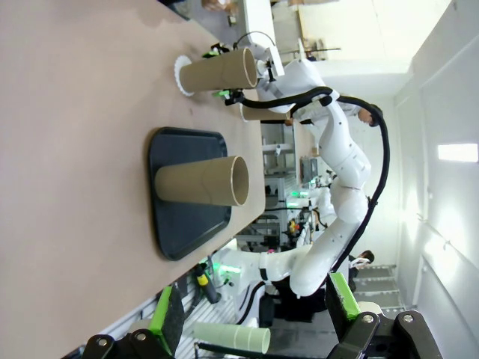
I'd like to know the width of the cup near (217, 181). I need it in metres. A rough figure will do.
around 0.07 m
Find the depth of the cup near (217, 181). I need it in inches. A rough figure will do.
around 17 in
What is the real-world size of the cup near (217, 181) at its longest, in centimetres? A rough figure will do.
around 17 cm
